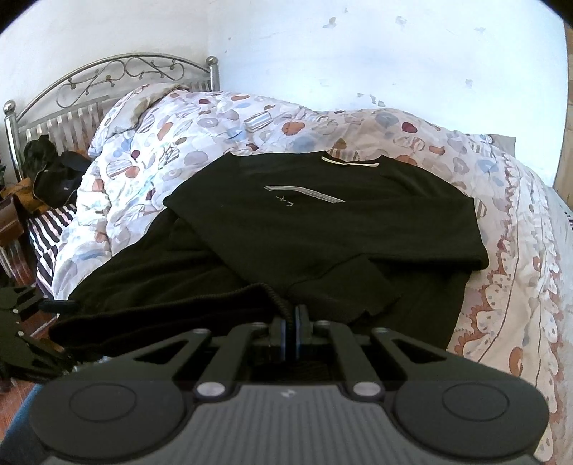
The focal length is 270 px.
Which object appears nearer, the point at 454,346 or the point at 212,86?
the point at 454,346

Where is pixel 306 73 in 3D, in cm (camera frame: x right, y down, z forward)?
(10.1, -105.5, 135.4)

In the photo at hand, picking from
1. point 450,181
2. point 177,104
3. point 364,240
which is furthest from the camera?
point 177,104

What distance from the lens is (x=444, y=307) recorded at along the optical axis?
0.223 m

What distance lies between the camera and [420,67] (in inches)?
39.63

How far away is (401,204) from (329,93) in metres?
1.288

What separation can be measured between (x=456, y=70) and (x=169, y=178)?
138.7 centimetres

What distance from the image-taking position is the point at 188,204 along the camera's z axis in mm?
407

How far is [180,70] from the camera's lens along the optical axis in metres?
1.391

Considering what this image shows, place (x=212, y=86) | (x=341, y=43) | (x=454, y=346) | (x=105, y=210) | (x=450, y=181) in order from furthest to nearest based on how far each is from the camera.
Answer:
(x=212, y=86), (x=341, y=43), (x=105, y=210), (x=450, y=181), (x=454, y=346)

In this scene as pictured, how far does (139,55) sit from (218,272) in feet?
5.404

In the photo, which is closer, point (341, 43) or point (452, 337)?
point (452, 337)

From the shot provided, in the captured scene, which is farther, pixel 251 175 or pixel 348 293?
pixel 251 175

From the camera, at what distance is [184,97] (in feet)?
2.637

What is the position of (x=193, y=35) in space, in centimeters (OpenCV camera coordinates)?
(-69.2, -153.4, 135.7)

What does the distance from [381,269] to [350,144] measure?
1.381 ft

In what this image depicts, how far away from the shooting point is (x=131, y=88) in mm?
1153

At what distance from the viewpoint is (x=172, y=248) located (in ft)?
1.109

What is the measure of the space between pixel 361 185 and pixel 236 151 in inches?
13.15

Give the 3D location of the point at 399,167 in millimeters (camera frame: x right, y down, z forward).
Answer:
(221, -163, 485)

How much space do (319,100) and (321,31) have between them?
1.481 ft

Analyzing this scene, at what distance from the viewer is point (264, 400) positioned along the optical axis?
52mm

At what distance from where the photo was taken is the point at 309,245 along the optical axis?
30.4 cm
